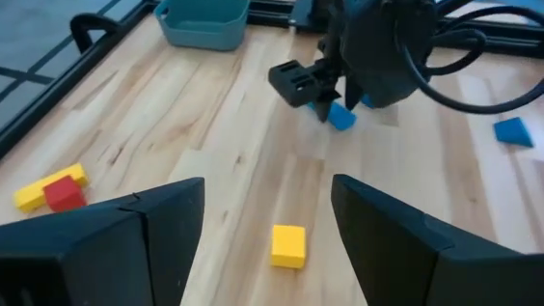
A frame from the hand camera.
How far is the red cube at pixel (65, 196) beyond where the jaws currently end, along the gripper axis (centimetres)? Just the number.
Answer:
19.2
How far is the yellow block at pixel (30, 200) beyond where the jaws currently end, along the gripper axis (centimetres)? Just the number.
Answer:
20.1
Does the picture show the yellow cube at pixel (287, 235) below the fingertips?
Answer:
yes
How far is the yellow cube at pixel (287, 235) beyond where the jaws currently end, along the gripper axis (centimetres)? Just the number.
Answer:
14.7
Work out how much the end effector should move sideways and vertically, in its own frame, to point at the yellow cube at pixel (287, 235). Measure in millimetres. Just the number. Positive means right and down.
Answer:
(36, 132)
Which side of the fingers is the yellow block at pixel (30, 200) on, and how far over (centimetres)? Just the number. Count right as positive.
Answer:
-24.2
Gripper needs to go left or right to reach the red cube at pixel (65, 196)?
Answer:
left
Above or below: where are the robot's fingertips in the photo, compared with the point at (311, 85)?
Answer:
below
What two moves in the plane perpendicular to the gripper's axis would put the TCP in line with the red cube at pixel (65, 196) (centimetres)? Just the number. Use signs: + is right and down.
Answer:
(-19.6, 11.9)
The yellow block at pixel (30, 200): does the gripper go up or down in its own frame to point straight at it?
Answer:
down
